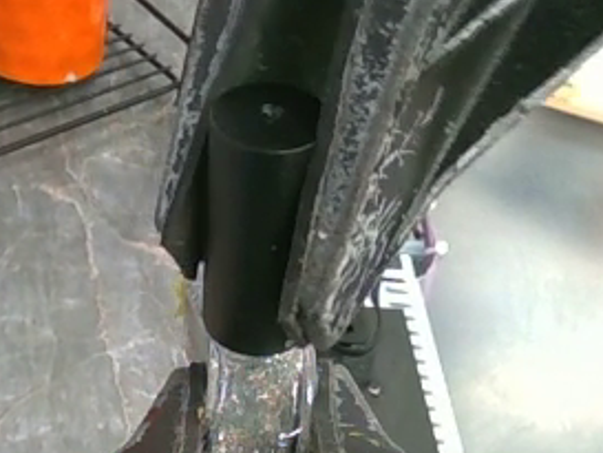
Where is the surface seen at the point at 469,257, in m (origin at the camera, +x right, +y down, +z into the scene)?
(0.119, 0.023, 0.620)

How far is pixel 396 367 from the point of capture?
533mm

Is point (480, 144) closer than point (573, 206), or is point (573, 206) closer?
point (480, 144)

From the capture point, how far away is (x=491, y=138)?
0.127m

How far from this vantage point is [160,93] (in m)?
0.617

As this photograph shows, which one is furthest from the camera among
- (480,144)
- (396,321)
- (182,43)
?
(182,43)

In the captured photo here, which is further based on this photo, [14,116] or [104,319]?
[14,116]

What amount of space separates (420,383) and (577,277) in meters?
0.182

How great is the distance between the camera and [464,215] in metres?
0.647

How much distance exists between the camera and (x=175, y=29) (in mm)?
656

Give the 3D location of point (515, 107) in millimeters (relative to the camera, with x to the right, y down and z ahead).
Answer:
(31, -17, 126)

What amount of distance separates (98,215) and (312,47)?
1.471 ft

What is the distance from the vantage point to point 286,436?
12.1 centimetres

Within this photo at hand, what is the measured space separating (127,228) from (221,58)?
44.3 centimetres

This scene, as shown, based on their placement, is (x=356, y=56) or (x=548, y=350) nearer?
(x=356, y=56)

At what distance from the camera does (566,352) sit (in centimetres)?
59.1

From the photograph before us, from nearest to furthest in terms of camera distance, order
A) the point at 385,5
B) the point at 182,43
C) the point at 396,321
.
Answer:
the point at 385,5 → the point at 396,321 → the point at 182,43

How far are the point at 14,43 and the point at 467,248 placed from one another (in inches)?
13.25

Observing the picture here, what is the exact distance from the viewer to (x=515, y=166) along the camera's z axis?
0.706 meters

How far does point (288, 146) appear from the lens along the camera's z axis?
10.0cm

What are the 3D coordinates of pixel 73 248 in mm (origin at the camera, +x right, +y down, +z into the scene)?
(-136, 13, 514)

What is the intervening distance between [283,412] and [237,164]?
1.52 inches

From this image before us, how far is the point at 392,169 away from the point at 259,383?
0.036 metres
